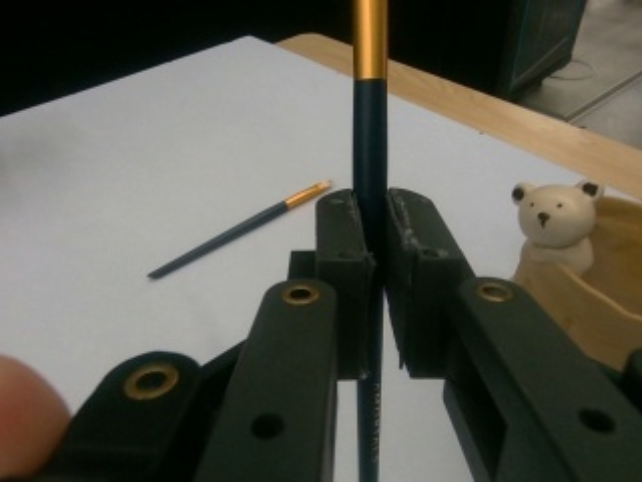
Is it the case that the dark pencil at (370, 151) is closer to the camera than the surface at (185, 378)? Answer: nope
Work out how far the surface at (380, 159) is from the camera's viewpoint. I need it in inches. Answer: 3.7 in
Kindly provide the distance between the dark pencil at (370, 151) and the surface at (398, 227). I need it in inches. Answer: 0.7 in
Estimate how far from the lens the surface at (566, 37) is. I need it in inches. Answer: 70.1 in
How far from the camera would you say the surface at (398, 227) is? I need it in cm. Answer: 8.9 cm
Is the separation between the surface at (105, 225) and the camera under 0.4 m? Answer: yep
